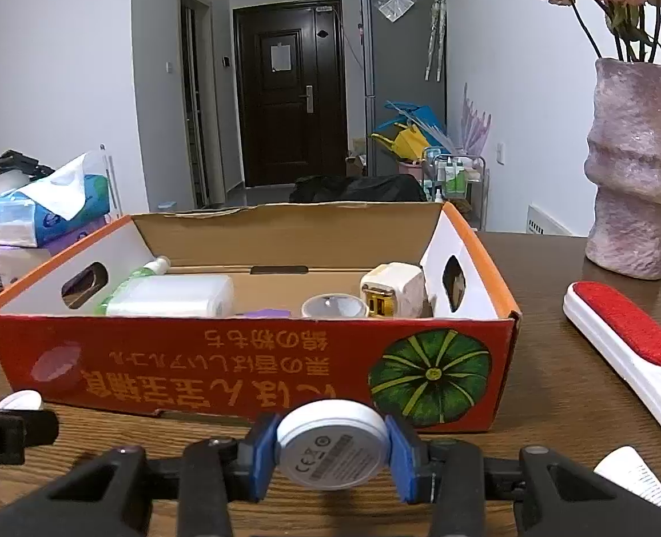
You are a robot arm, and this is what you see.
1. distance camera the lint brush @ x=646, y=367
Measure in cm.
21.0 cm
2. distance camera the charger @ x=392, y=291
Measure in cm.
28.9 cm
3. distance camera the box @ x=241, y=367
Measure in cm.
20.2 cm
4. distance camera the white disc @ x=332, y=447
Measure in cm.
11.7 cm
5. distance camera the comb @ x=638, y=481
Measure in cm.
13.1 cm
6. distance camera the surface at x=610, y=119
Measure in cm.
36.6 cm
